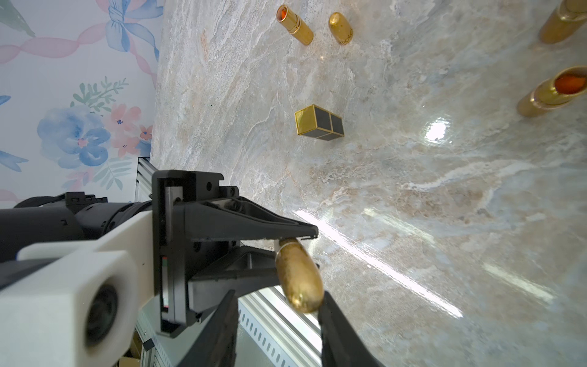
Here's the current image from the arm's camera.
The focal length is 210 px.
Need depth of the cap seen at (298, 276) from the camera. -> 0.091 meters
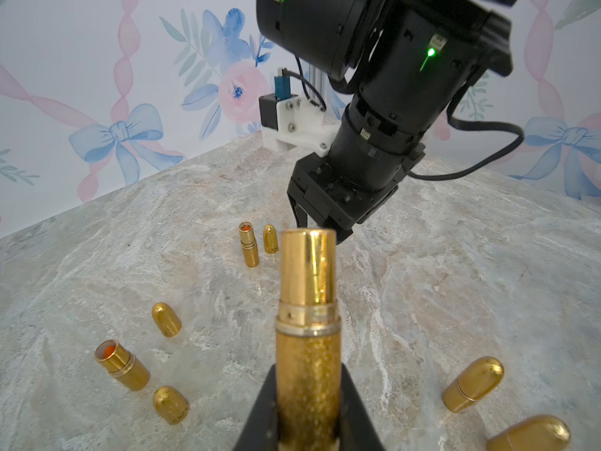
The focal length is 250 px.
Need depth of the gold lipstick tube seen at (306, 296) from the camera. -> 0.068 meters
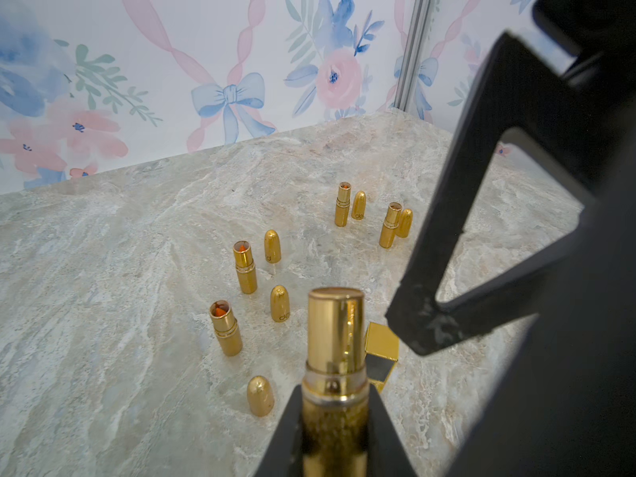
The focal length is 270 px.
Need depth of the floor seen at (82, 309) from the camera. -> 0.283 meters
